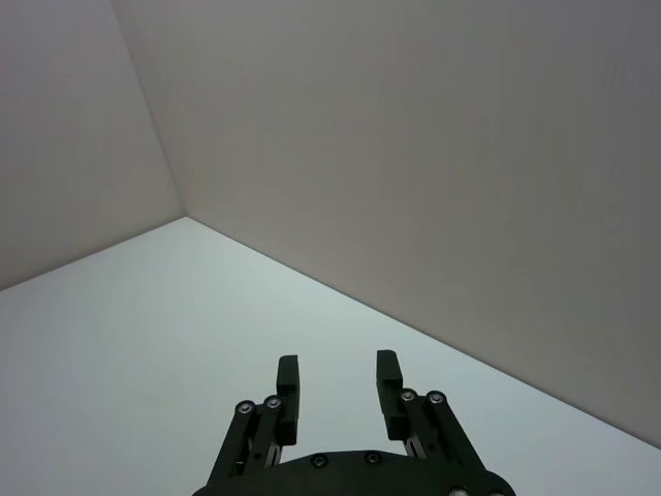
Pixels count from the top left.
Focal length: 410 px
How far off is the point at column 338, row 380 from whoever took this picture? Answer: 44.8 cm.
Camera-to-point at column 657, row 337 range? Answer: 28.8 cm.
Which has more distance from the camera: the point at column 615, row 323 or the point at column 178, row 349? Answer: The point at column 178, row 349.
What's the camera's distance to the point at column 276, row 358? Answer: 49.2 cm.
Depth reading at the point at column 650, row 426? Answer: 32.2 cm.
What's the distance from my viewpoint to the point at column 637, row 280? Answer: 28.0 cm.
